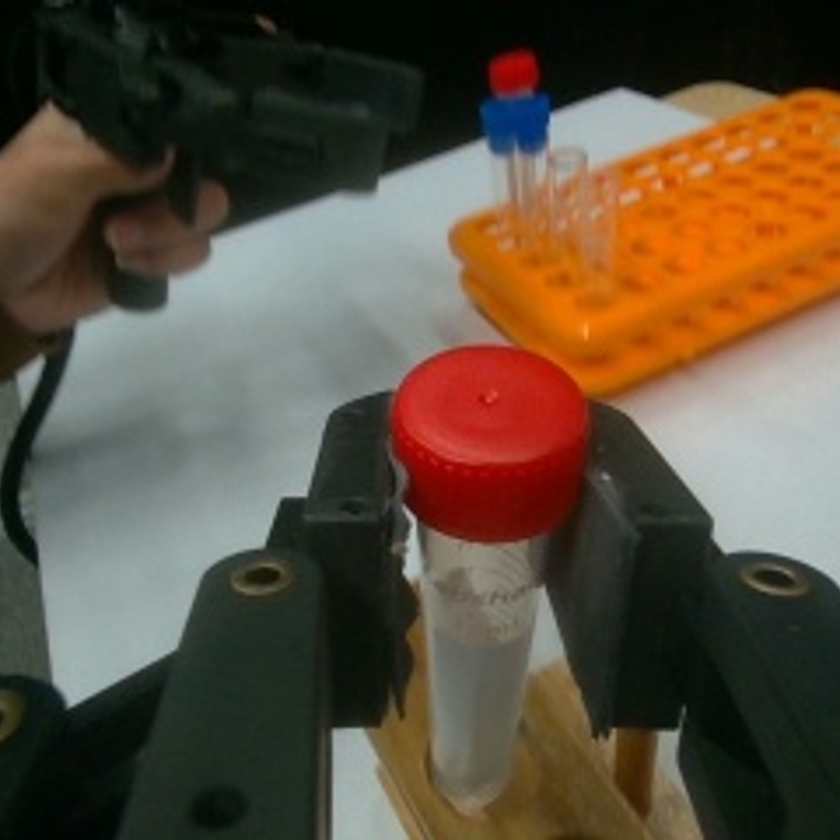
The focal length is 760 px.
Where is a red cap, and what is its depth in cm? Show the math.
Location: (488, 414)
Endpoints: (393, 444), (586, 444)
Span in pixels = 586 - 393 = 193 px
True span ≈ 2.1 cm
Depth = focal length * true span / span in pixels = 760 * 2.1 / 193 = 8.3 cm
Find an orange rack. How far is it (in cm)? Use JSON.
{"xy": [810, 194], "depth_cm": 35.2}
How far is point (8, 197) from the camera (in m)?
0.27
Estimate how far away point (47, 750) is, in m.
0.05
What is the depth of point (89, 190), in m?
0.26
